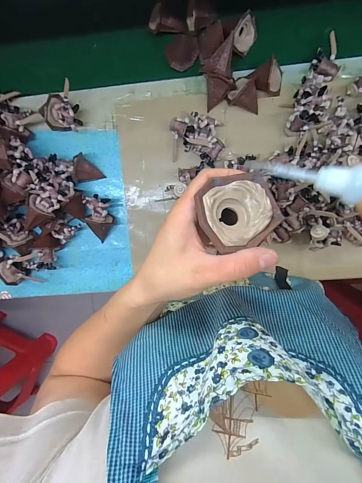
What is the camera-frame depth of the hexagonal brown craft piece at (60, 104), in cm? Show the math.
Edges: (64, 79), (83, 124)
Physical size across the view ~ 9.9 cm
Size in the image = sqrt((83 - 64)**2 + (124 - 79)**2) = 49 px
Focal length ~ 260 px
Distance = focal length * physical size / size in the image = 260 * 9.9 / 49 = 52.5 cm
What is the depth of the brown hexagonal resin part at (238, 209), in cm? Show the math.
Edges: (196, 215), (283, 216)
Physical size across the view ~ 7.0 cm
Size in the image = sqrt((283 - 196)**2 + (216 - 215)**2) = 87 px
Distance = focal length * physical size / size in the image = 260 * 7.0 / 87 = 20.9 cm
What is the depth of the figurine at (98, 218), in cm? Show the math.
Edges: (97, 194), (101, 242)
Physical size across the view ~ 10.3 cm
Size in the image = sqrt((101 - 97)**2 + (242 - 194)**2) = 48 px
Distance = focal length * physical size / size in the image = 260 * 10.3 / 48 = 55.8 cm
